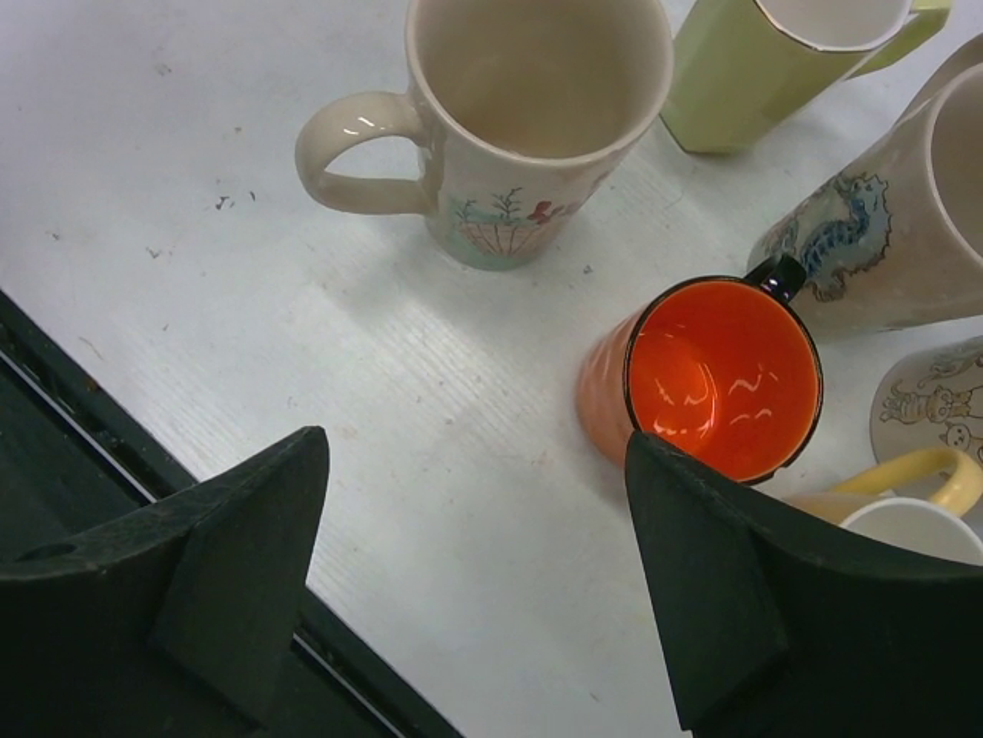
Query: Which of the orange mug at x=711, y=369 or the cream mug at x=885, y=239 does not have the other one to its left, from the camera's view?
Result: the orange mug
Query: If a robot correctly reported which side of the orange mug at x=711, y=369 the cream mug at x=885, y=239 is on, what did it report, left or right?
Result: right
